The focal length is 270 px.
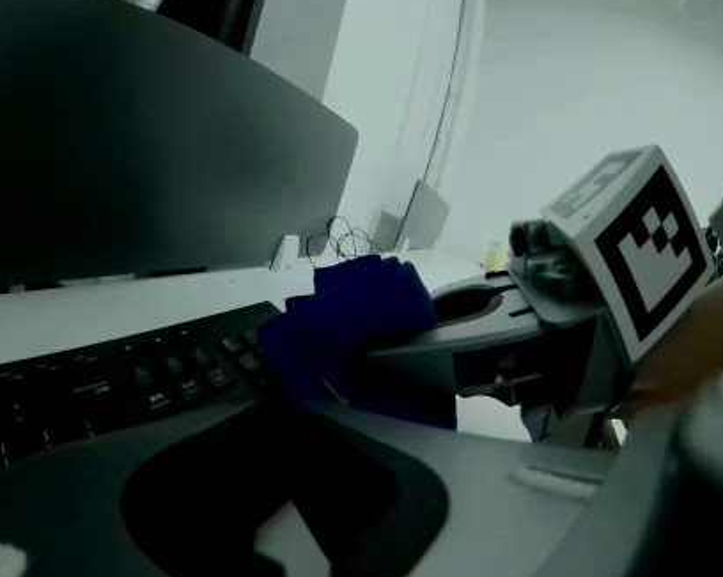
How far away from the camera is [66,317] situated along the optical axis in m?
0.131

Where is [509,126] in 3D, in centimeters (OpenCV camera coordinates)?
(88.5, -87.7, 137.1)

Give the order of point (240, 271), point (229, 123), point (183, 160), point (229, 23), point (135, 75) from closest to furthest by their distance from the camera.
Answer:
point (135, 75), point (183, 160), point (229, 123), point (240, 271), point (229, 23)

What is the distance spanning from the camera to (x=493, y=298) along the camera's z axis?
16.0 cm

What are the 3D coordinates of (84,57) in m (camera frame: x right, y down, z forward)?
(-0.181, -0.169, 0.082)

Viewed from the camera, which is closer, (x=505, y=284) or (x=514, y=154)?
(x=505, y=284)

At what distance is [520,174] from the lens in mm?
1407

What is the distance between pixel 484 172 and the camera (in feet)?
4.806

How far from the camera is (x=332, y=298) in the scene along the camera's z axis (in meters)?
0.146

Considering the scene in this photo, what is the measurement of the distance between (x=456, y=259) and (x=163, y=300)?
1333mm

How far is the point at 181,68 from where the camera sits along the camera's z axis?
15.3 cm

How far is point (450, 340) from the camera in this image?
12.8 centimetres

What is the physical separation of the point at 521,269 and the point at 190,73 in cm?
30.3

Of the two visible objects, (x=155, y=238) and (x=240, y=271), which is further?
(x=240, y=271)

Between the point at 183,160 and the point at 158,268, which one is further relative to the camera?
the point at 158,268

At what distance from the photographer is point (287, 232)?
38.9 cm

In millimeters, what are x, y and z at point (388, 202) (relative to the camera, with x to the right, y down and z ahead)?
(108, -312, 980)

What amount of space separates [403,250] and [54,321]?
0.920 metres

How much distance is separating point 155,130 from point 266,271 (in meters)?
0.247

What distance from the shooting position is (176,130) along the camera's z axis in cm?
17.7

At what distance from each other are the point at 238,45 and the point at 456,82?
1228 millimetres

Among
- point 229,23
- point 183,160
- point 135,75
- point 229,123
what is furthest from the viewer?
point 229,23

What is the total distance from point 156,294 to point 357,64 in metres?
0.586
